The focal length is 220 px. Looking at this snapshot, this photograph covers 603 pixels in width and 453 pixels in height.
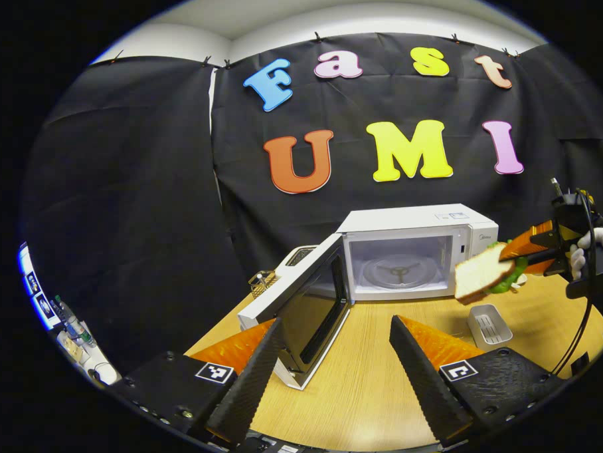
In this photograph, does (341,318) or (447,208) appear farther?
(447,208)

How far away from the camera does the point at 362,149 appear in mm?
797

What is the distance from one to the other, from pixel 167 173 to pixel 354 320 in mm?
922

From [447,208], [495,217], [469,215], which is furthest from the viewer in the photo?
[495,217]

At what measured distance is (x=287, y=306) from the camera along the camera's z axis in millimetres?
285

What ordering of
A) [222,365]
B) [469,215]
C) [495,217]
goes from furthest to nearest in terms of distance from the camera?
1. [495,217]
2. [469,215]
3. [222,365]

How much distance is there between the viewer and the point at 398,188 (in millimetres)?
786

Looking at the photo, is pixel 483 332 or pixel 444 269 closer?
pixel 483 332

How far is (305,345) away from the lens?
33.5cm

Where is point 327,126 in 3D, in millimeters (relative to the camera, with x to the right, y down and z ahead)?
(91, -483, 812)

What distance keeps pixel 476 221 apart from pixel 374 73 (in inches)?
33.39

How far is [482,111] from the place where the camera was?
1.802 feet

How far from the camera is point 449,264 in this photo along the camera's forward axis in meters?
0.442

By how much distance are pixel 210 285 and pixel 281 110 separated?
37.32 inches

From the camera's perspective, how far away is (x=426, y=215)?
514mm

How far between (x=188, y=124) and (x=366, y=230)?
0.954 m

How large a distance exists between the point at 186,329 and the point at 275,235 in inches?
26.16

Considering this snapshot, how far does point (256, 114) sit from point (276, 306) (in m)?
0.961

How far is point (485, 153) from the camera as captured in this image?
59.8cm

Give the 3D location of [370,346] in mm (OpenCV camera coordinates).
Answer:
(140, 300, 379)

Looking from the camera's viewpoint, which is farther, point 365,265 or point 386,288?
point 365,265

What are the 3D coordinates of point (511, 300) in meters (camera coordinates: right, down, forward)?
(0.544, 0.228, 0.322)

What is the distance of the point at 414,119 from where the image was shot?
2.292 ft
